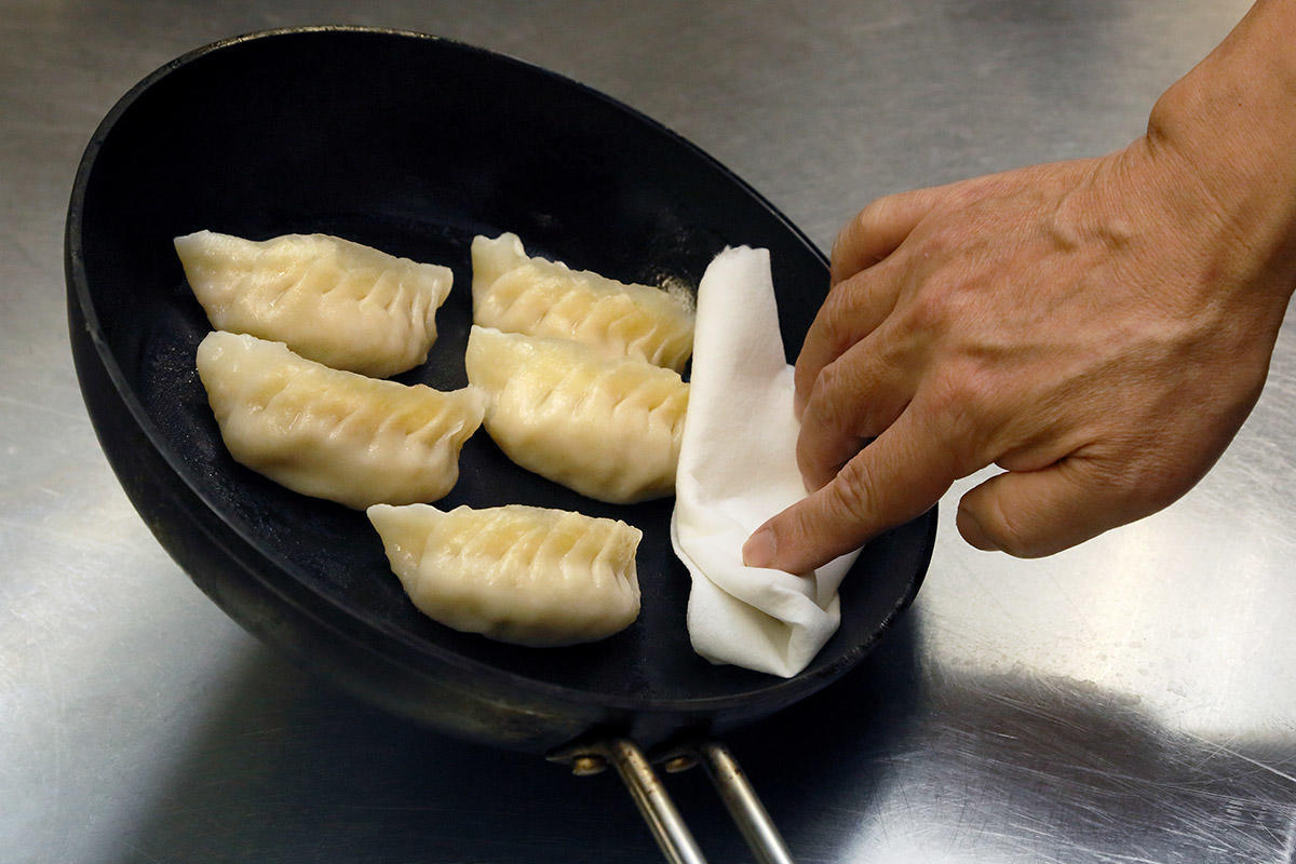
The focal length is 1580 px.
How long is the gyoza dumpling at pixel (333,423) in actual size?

8.1 cm

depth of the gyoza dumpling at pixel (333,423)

48.2 cm

